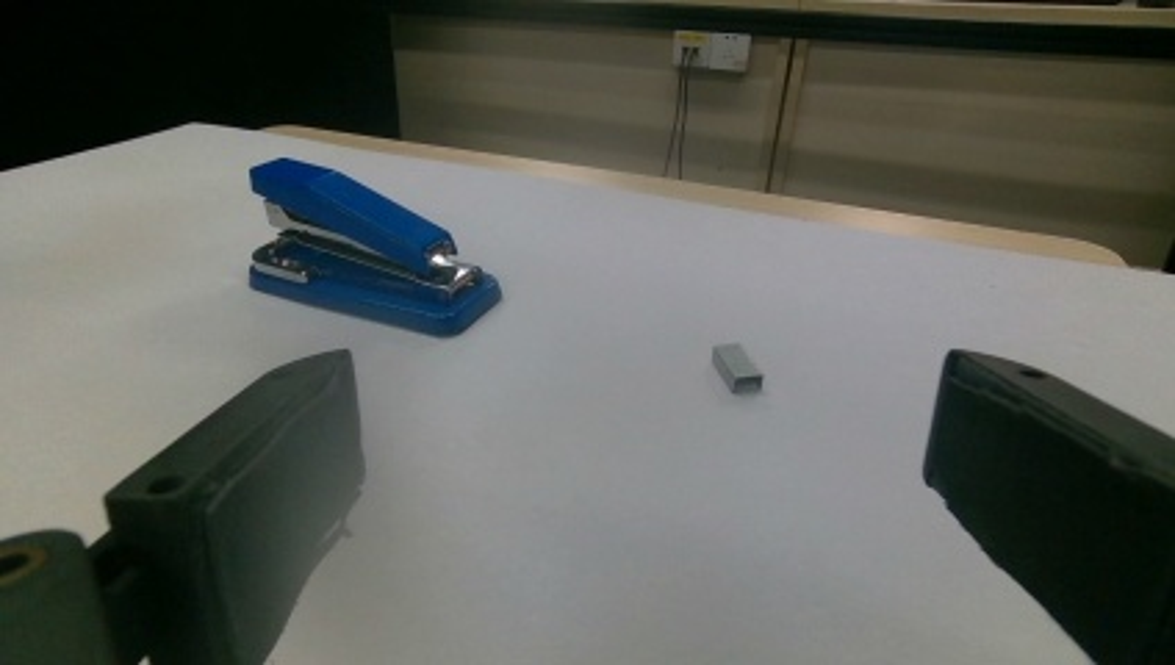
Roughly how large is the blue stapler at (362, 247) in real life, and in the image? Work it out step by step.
True size ~ 12.2 cm
Edge pixels: (276, 226), (494, 280)
Size in pixels = sqrt((494 - 276)**2 + (280 - 226)**2) = 225 px
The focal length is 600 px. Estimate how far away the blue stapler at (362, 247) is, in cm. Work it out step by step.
Depth = focal length * true size / size in pixels = 600 * 12.2 / 225 = 32.5 cm
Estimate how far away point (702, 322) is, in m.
0.292
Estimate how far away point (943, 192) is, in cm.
135.4
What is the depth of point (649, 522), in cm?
19.1
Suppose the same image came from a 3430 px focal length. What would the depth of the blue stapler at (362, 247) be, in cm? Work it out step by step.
Depth = focal length * true size / size in pixels = 3430 * 12.2 / 225 = 186.0 cm
